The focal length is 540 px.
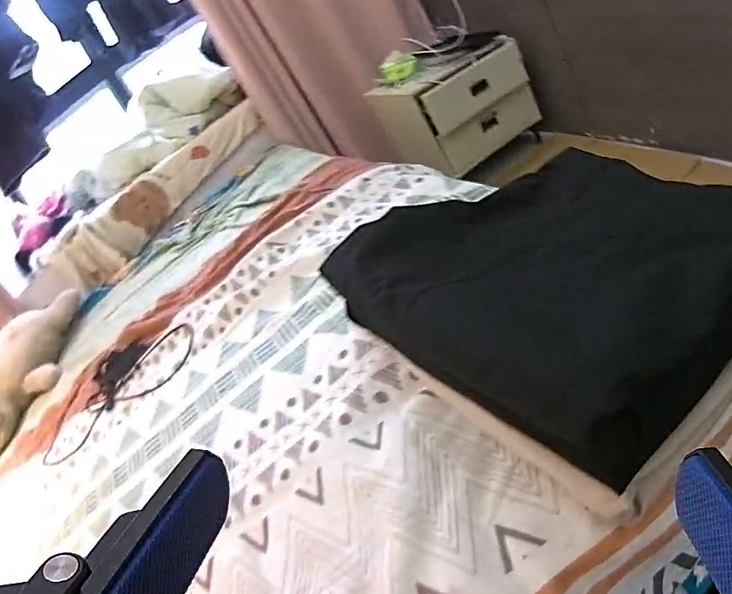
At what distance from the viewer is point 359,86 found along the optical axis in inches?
77.27

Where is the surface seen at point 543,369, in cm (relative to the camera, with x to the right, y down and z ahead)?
(10.7, 4.5, 31.3)

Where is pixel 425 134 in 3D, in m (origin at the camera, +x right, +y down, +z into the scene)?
(0.188, -0.536, 1.709)

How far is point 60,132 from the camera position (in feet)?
7.668

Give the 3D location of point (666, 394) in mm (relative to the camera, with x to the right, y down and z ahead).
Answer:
(185, 61, 293)

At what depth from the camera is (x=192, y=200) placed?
6.262ft

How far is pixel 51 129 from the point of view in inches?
90.23

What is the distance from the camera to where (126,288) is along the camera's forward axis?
60.71 inches

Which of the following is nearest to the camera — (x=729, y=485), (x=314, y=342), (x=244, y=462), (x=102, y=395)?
(x=729, y=485)

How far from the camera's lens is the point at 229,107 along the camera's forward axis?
6.421ft

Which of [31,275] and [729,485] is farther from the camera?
[31,275]

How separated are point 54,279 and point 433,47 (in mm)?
1676

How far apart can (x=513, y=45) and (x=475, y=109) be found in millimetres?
274

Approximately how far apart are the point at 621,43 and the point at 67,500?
5.668ft

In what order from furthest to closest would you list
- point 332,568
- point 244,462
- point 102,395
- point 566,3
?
point 566,3 > point 102,395 > point 244,462 > point 332,568

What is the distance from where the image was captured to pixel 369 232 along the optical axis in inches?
21.71

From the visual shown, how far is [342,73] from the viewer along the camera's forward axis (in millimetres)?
1919

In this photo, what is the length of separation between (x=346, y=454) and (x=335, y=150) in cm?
161.0

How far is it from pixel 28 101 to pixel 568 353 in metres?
2.299

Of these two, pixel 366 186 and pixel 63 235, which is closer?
pixel 366 186

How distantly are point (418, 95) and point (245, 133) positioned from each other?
70.6cm

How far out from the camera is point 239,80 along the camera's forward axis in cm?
178.4
